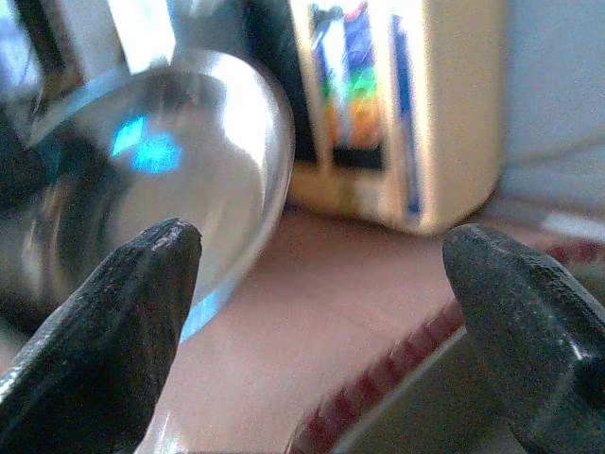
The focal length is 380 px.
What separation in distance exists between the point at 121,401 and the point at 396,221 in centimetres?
31.2

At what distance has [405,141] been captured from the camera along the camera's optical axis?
0.31 m

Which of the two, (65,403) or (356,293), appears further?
(356,293)

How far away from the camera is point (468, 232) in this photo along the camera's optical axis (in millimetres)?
91

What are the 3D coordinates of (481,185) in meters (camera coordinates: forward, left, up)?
(0.342, -0.167, 0.032)

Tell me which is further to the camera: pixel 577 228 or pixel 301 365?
pixel 577 228

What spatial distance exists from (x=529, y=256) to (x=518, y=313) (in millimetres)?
13

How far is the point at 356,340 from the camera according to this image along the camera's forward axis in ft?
0.80

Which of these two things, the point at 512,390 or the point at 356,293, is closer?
the point at 512,390

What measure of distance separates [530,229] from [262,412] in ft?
0.90

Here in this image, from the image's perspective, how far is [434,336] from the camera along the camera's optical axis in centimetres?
24.2

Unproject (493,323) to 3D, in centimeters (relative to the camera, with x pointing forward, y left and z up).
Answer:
(7.7, -4.0, -2.1)

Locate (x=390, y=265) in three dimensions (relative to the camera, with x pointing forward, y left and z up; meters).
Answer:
(0.318, -0.077, -0.038)

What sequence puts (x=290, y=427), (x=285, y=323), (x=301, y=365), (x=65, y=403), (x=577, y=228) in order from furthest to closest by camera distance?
1. (x=577, y=228)
2. (x=285, y=323)
3. (x=301, y=365)
4. (x=290, y=427)
5. (x=65, y=403)

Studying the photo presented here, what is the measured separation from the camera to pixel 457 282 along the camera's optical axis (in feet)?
0.31

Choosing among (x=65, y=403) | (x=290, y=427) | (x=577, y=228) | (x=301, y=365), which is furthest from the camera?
(x=577, y=228)

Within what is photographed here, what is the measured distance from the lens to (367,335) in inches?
9.73

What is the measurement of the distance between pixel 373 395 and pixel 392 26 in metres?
0.25

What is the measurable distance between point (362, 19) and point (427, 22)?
0.06 meters

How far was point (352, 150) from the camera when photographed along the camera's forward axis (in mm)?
353

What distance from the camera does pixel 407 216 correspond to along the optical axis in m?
0.33

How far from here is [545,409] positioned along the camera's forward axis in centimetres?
6.2

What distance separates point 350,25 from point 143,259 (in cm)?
29.6
